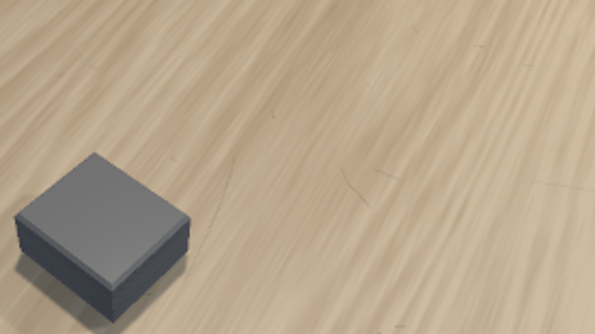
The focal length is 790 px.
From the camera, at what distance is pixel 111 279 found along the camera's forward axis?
22.0 centimetres

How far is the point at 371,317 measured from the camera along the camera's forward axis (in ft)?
0.82

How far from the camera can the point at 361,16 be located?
13.78 inches

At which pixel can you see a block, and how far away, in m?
(102,235), 0.229 m

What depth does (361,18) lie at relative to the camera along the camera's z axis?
349 mm
